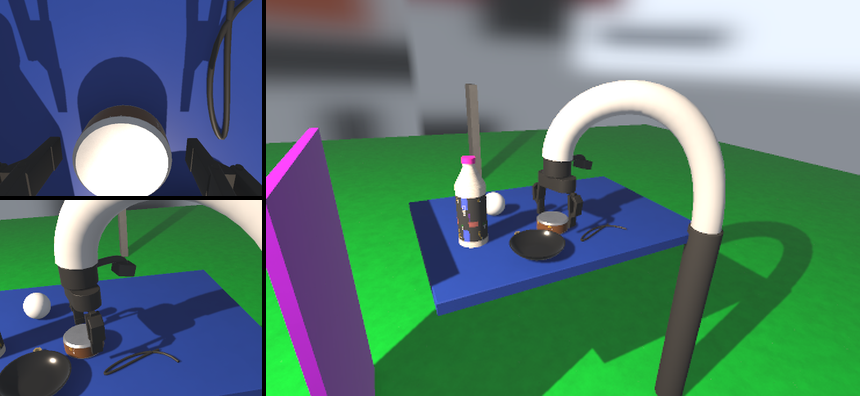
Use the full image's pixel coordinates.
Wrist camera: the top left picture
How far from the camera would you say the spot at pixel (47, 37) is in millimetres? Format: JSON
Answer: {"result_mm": 146}
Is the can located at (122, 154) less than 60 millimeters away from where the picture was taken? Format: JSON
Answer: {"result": false}
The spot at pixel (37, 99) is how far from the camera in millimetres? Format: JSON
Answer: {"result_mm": 163}
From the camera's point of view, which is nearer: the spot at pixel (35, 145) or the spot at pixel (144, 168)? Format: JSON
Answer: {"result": "spot at pixel (144, 168)"}
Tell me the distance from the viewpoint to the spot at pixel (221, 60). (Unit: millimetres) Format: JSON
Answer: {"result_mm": 147}
